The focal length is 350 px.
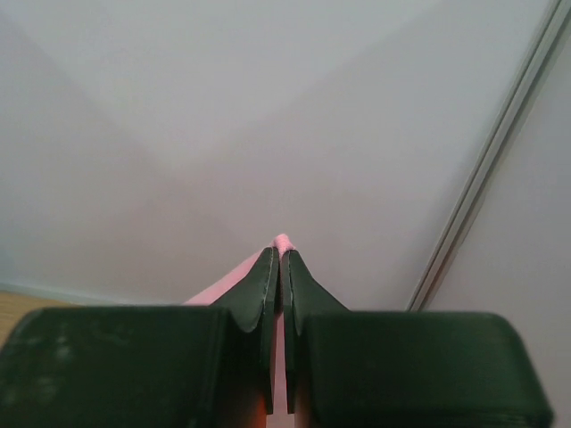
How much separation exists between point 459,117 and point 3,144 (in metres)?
0.854

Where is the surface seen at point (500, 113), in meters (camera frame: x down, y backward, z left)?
(-0.162, -0.562, -0.346)

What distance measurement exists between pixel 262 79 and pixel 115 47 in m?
0.250

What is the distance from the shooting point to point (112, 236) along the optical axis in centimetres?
77.6

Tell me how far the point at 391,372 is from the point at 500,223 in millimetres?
645

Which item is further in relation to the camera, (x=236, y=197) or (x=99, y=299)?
(x=99, y=299)

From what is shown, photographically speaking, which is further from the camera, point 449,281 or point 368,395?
point 449,281

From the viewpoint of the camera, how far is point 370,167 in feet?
2.112

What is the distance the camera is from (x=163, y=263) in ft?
2.638

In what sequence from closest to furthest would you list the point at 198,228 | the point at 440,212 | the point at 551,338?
the point at 551,338
the point at 440,212
the point at 198,228

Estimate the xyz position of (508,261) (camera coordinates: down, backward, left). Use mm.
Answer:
(75, -543, -347)

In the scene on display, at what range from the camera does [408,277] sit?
0.769 metres

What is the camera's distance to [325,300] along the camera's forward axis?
88mm

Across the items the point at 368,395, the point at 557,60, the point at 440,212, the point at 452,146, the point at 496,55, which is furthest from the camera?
the point at 440,212

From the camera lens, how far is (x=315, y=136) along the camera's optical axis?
62.3 cm

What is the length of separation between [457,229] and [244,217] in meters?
0.421

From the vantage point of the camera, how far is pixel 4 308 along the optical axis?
2.692 ft

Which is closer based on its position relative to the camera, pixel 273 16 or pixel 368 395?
pixel 368 395

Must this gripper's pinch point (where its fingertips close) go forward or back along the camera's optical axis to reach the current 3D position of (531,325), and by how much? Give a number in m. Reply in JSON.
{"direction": "forward", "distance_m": 0.324}

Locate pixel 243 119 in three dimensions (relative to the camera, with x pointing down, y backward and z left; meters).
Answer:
(-0.166, -0.619, 0.078)

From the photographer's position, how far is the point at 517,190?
0.544 metres

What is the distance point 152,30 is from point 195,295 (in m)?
0.573

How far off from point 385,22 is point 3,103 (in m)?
0.689

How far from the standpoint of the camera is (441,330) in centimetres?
3.3

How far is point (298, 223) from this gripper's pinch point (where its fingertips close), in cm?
57.1

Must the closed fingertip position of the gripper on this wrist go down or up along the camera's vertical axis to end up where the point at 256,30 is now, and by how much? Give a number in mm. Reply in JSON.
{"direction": "up", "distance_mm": 304}

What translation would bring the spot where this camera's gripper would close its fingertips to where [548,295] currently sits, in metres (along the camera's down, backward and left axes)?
(0.089, -0.303, -0.345)
